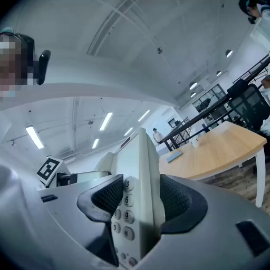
Between the point at (x=165, y=137) and the point at (x=200, y=101), which is at greater depth?
[A] the point at (x=200, y=101)
[B] the point at (x=165, y=137)

[A]

Tell me the distance from the camera to the point at (x=100, y=121).
[A] 258 cm
[B] 429 cm

[B]

Depth check: which is nearer the camera, the point at (x=172, y=109) or the point at (x=160, y=81)?
[A] the point at (x=160, y=81)
[B] the point at (x=172, y=109)

[A]

